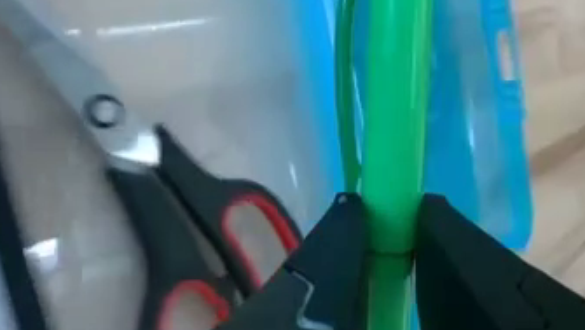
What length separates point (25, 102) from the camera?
18.7cm

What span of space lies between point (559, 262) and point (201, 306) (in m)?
0.304

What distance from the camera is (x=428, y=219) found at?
0.306 feet

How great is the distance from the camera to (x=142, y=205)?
20.4 centimetres

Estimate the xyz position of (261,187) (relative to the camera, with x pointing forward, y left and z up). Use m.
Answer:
(0.237, 0.013, -0.009)

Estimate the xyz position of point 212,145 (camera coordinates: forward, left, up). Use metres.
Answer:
(0.236, 0.033, 0.008)

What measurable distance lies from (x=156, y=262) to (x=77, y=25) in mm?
88

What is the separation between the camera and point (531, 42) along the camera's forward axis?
0.397 metres

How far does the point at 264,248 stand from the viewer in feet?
0.810

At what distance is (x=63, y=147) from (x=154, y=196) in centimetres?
3.4

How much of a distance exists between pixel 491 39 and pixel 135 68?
21.6 centimetres

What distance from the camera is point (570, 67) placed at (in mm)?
438

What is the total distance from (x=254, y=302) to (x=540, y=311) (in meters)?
0.032

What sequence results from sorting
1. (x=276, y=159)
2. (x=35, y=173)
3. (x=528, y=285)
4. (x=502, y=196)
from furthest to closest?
(x=502, y=196) > (x=276, y=159) > (x=35, y=173) > (x=528, y=285)

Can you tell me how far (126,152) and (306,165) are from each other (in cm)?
9.0

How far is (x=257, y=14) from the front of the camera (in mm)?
250

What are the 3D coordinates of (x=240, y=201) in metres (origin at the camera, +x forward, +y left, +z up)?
(0.230, 0.020, -0.014)

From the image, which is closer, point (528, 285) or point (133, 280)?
point (528, 285)

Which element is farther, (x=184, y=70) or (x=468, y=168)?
(x=468, y=168)

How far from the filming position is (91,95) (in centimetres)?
20.1

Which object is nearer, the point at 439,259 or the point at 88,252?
the point at 439,259

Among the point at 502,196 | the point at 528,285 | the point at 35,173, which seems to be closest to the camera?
the point at 528,285

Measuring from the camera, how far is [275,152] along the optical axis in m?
0.257
